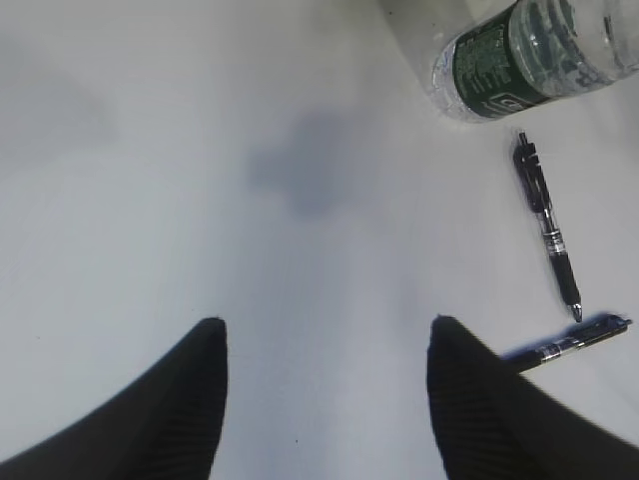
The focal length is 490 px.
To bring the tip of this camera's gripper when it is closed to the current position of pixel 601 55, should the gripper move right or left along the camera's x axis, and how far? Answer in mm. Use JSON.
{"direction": "right", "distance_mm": 129}

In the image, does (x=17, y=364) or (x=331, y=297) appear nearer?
(x=17, y=364)

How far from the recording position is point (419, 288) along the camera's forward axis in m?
0.331

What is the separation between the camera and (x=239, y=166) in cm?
29.1

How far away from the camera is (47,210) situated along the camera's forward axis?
259 millimetres

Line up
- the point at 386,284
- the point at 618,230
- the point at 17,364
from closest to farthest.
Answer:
the point at 17,364 < the point at 386,284 < the point at 618,230

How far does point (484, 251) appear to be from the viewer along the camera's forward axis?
13.72 inches

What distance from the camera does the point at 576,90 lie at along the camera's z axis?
0.252 m

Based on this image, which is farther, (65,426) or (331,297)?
(331,297)

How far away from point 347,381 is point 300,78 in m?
0.193

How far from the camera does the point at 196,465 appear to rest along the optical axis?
95mm

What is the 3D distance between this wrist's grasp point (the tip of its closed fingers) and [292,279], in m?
0.182

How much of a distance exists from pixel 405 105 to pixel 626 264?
22.5 cm

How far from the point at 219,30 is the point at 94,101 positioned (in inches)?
3.20

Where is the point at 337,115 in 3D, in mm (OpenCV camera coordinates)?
(12, -69, 312)

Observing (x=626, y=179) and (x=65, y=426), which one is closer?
(x=65, y=426)

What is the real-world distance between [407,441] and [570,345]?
0.143 meters

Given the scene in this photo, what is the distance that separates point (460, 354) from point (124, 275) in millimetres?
220

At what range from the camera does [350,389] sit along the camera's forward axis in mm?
315

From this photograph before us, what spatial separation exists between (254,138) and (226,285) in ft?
0.292

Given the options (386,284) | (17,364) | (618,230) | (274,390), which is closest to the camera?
(17,364)

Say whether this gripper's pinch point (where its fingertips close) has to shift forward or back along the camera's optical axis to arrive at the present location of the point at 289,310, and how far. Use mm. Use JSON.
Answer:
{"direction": "forward", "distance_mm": 181}

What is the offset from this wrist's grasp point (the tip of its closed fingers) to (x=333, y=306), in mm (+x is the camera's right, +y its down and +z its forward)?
(7, 20, 190)

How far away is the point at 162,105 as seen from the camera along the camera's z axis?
0.911 ft

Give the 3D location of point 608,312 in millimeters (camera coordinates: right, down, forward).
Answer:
(225, 69, 386)

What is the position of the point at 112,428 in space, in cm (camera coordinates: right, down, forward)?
(-3.1, 3.0, 7.4)

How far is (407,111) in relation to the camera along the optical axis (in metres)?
0.328
